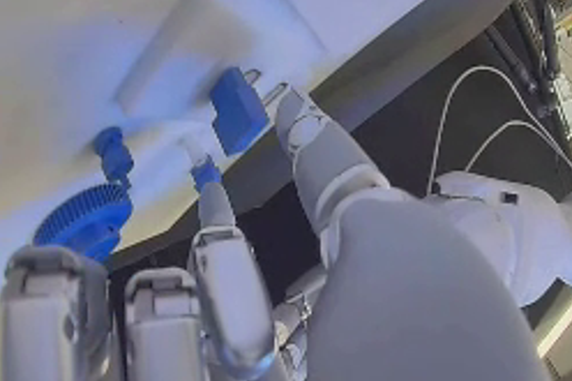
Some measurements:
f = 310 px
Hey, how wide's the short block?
2.4 cm
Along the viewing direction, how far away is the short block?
12.6 cm
